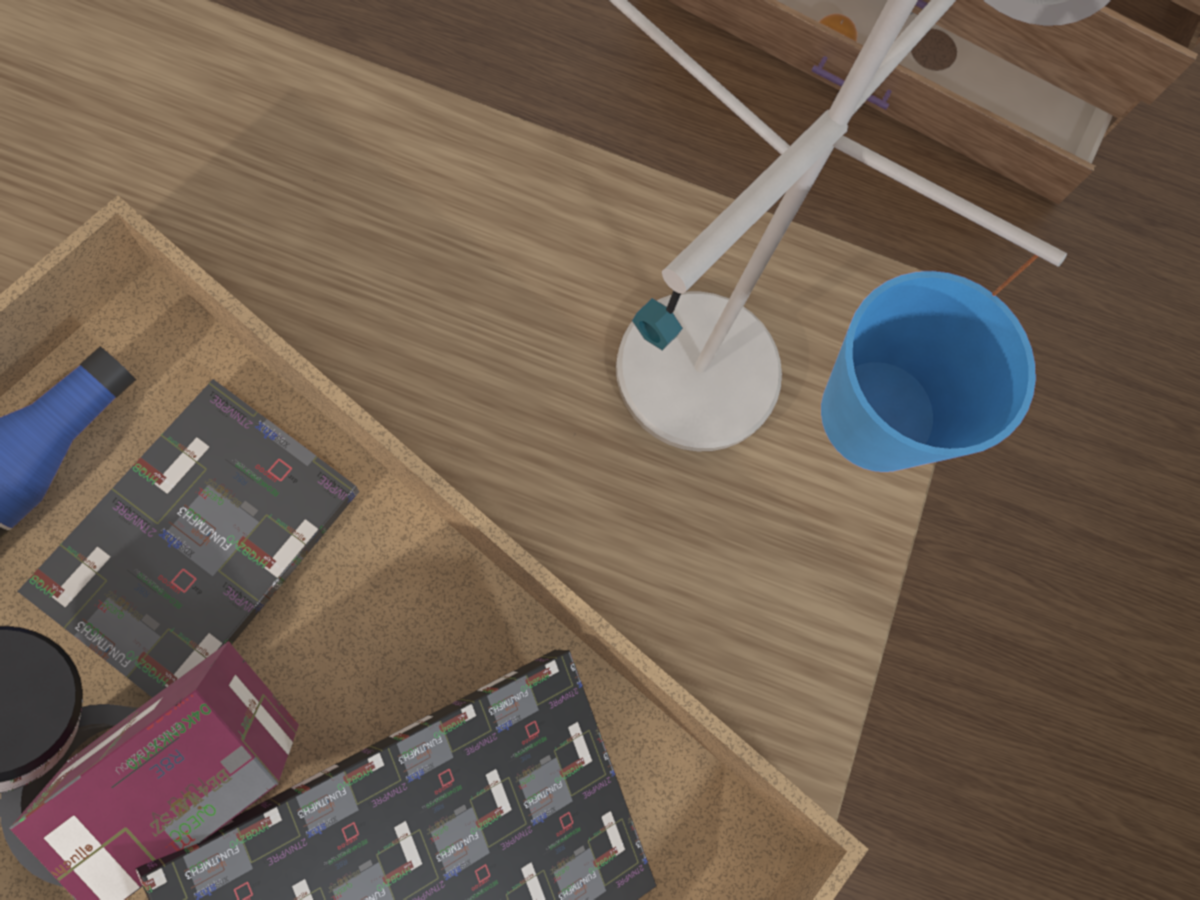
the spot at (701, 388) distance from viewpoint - 0.729 m
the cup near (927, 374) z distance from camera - 0.512 m
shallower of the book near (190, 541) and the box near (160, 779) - the box
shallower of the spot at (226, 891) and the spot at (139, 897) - the spot at (226, 891)
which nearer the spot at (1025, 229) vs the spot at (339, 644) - the spot at (339, 644)
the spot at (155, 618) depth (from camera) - 0.645 m
